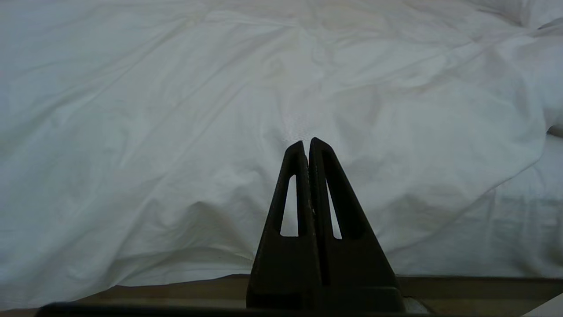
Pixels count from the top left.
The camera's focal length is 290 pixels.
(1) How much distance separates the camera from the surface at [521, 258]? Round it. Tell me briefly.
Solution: 57 cm from the camera.
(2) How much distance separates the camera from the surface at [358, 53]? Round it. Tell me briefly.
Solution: 56 cm from the camera.
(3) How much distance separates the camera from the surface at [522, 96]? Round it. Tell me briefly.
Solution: 44 cm from the camera.
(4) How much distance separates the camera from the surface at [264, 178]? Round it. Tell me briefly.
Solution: 34 cm from the camera.
